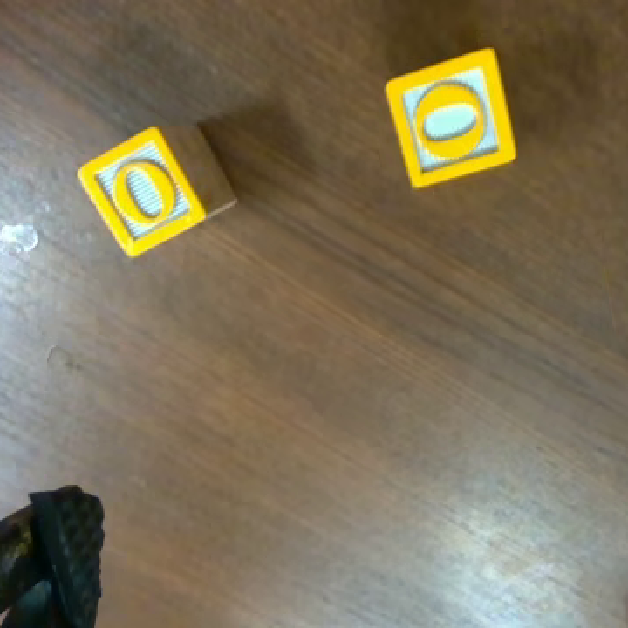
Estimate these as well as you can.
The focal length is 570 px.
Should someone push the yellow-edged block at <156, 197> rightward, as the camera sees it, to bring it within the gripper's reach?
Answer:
Yes.
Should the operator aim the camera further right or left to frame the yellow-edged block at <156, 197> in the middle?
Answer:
Left.
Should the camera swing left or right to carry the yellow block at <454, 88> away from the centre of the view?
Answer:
Left.
